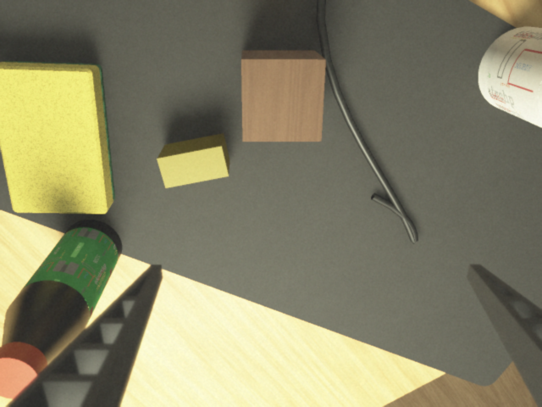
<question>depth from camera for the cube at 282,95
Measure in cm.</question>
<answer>Approx. 30.5 centimetres</answer>
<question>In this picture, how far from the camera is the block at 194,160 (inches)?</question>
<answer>Approx. 13.4 inches</answer>
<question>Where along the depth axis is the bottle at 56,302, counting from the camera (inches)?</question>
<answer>Approx. 11.6 inches</answer>
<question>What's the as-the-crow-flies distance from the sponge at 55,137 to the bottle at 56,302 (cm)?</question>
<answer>Approx. 11.8 centimetres</answer>
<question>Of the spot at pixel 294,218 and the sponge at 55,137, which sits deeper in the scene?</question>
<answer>The spot at pixel 294,218</answer>
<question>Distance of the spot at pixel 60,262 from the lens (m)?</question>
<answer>Approx. 0.329 metres</answer>
